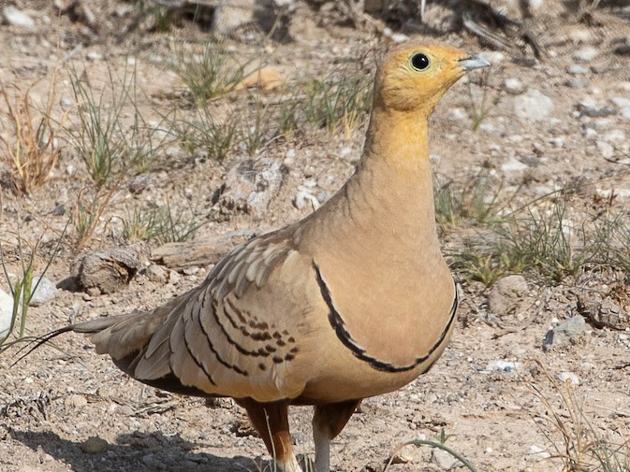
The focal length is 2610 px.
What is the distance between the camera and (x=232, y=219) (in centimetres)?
1233

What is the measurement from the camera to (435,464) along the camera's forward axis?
8.76 metres

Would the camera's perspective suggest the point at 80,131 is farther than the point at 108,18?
No

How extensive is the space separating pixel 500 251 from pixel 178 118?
119 inches

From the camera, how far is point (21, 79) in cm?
1451

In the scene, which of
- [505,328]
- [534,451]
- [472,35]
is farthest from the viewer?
[472,35]

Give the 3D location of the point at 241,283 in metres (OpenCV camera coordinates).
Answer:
(-0.22, 0.14, 7.81)

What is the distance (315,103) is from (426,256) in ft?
19.2

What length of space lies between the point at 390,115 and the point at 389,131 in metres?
0.05

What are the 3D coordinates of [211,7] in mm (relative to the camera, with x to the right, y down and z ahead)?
(-639, -1406, 16073)

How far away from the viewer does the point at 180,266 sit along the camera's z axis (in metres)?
11.5

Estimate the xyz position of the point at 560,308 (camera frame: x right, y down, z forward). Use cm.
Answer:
(102, 30, 1084)

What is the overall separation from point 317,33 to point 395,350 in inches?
340

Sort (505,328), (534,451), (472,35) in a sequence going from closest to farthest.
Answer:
(534,451)
(505,328)
(472,35)

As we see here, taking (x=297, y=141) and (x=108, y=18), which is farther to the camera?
(x=108, y=18)

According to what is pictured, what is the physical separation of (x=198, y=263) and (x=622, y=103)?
3601mm

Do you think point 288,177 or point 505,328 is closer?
point 505,328

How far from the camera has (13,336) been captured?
33.5ft

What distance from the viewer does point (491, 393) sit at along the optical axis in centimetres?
970

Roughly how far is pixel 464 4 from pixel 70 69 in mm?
2706

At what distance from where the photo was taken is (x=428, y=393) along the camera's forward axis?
980cm

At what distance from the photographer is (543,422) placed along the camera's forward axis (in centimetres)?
920

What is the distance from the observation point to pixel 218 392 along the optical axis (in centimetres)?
787
